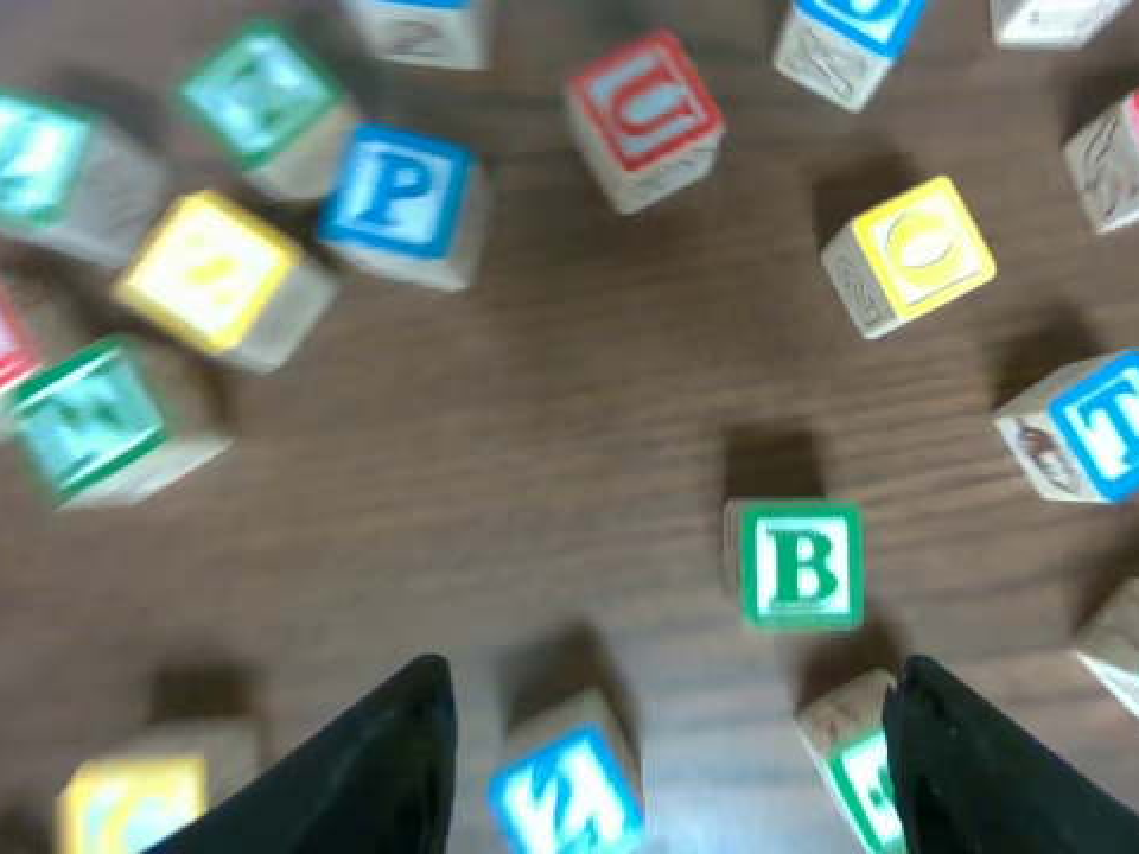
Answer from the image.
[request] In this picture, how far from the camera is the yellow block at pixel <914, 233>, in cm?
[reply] It's about 19.7 cm away.
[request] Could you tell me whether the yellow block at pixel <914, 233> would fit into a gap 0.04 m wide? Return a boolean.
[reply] true
